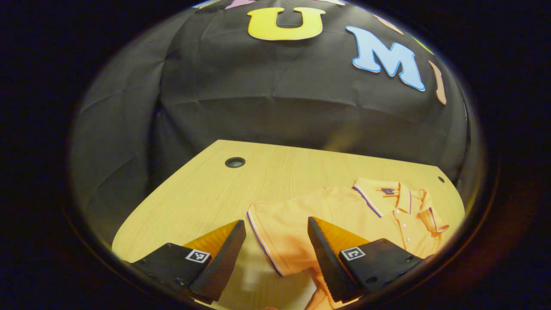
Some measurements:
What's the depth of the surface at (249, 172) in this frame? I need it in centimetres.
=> approximately 32.7 cm
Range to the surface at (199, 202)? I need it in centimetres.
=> approximately 22.8 cm
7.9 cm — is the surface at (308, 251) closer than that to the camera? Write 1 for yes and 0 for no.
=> 0
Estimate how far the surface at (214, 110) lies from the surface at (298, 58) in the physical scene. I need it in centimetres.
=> approximately 41.5 cm
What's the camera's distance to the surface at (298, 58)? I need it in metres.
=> approximately 0.376 m
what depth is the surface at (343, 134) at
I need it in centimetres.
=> approximately 46.9 cm
